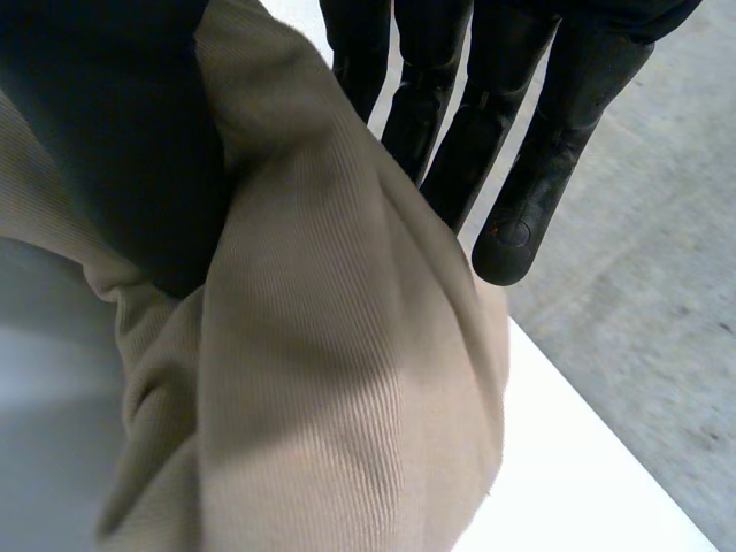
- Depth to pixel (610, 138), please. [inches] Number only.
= 22.7
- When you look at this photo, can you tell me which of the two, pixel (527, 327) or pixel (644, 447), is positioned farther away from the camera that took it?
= pixel (527, 327)
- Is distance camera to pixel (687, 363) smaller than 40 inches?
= Yes.
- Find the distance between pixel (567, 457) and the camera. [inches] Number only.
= 12.9
